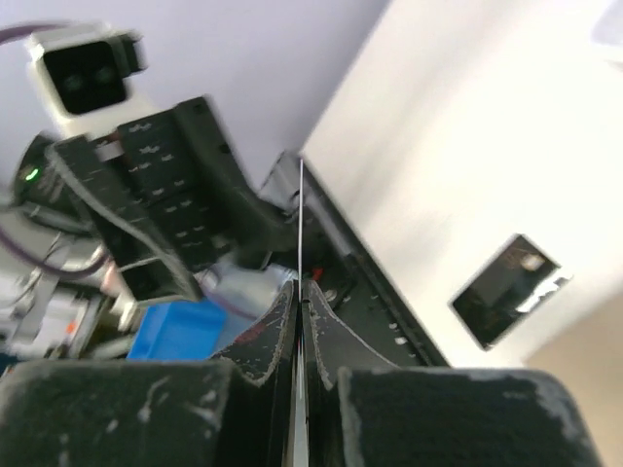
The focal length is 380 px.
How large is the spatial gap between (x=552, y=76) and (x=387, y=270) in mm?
233

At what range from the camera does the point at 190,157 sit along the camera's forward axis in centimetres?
24.4

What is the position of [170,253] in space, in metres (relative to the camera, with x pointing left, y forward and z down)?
(0.065, 0.176, 0.008)

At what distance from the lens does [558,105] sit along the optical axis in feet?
1.020

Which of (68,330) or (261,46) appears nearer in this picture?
(261,46)

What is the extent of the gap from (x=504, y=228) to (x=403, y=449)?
32.6 centimetres

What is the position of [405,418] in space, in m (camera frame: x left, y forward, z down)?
(-0.008, 0.031, 0.015)

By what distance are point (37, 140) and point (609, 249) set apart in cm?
40.1

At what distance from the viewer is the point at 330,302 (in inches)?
18.57

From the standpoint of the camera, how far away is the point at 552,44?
0.334 m

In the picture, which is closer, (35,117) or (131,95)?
(131,95)

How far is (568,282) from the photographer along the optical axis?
262 millimetres

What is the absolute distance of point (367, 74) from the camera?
59.1 cm

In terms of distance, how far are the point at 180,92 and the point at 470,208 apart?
0.538m

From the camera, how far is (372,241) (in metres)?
0.452

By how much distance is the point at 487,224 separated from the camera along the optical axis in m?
0.330

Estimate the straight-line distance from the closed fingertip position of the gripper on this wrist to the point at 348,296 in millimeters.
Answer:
312

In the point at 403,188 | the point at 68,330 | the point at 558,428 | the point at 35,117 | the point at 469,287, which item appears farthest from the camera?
the point at 68,330

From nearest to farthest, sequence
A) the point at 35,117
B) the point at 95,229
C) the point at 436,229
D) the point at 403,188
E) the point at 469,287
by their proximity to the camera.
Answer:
the point at 95,229
the point at 469,287
the point at 436,229
the point at 403,188
the point at 35,117

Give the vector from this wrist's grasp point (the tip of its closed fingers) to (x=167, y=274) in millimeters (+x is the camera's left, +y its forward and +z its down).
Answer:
(71, 49, 0)

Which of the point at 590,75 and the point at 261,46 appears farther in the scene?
the point at 261,46

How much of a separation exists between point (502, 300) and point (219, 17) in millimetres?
598

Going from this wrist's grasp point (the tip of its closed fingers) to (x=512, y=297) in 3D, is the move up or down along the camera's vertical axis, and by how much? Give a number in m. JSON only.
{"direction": "down", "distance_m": 0.026}

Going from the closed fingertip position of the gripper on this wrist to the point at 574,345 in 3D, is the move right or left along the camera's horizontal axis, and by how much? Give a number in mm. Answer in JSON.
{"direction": "right", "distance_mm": 168}

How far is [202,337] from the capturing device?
27.30 inches

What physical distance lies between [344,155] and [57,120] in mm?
402

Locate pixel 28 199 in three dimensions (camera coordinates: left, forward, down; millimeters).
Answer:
(202, 269, -26)
